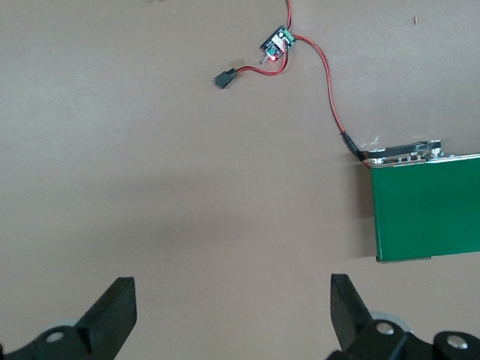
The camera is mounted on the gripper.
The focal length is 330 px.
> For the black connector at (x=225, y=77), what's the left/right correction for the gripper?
Left: 1.6 inches.
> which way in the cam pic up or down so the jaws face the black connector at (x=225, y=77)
Up.
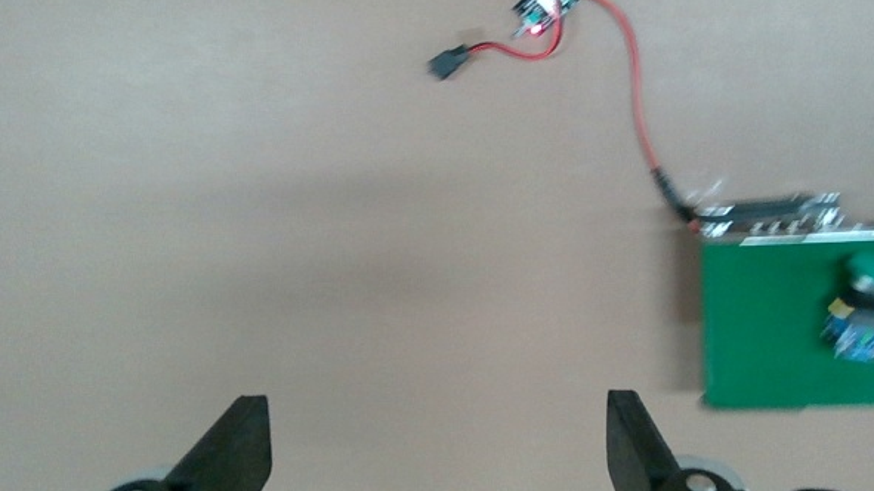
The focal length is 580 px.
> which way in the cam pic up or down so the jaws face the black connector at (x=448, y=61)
Up.
